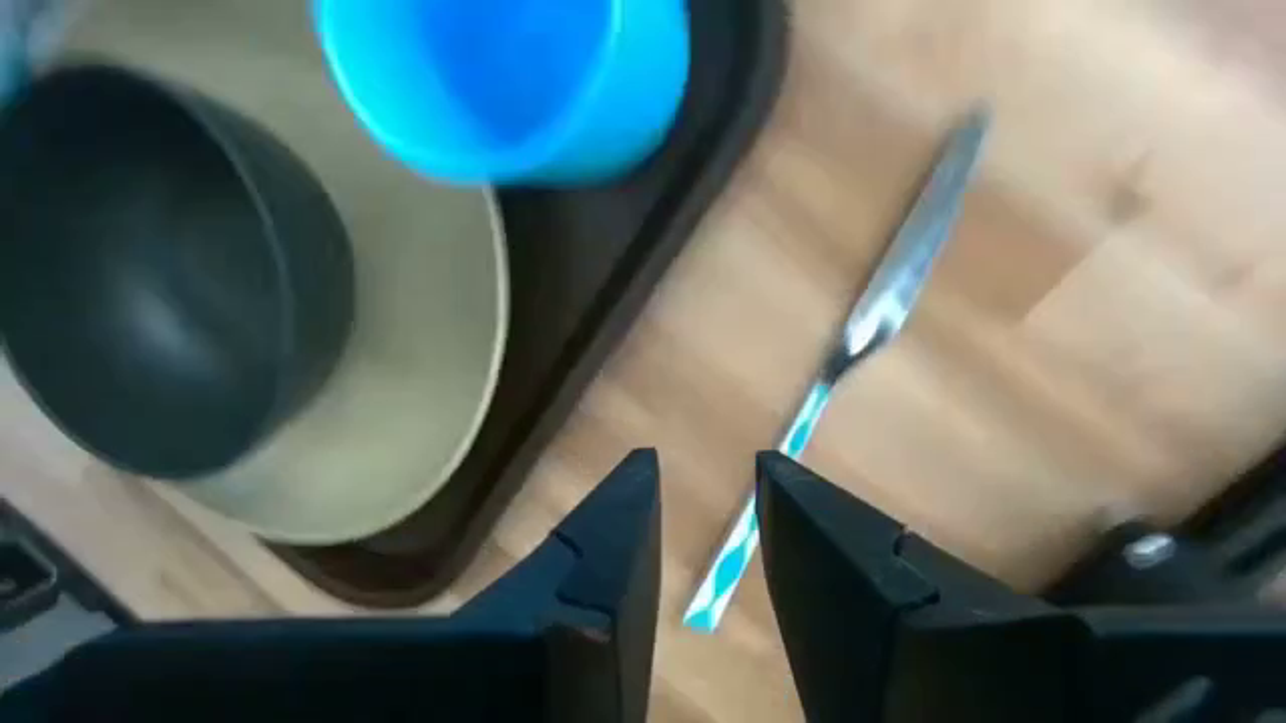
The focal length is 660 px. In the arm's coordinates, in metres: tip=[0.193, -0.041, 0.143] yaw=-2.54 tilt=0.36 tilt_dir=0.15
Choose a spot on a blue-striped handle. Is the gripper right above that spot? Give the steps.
Blue-striped handle: at (806, 420)
Where the gripper would land: (811, 335)
Gap right in the picture ≈ -0.001 m
Gap up in the picture ≈ -0.035 m
Picture right, in the arm's axes = (cos(yaw), sin(yaw)) = (cos(-2.54), sin(-2.54)) = (-0.824, -0.566)
Picture up, in the arm's axes = (-sin(yaw), cos(yaw)) = (0.566, -0.824)
Move = gap right × picture right + gap up × picture up = -0.001 × (-0.824, -0.566) + (-0.035) × (0.566, -0.824) = (-0.019, 0.029) m
New position = tip + move = (0.193, -0.041) + (-0.019, 0.029) = (0.174, -0.012) m
Distance to move = √((-0.019)² + 0.029²) = 0.035 m
Lined up (within 0.02 m)? 0.035 ≥ 0.02, so no
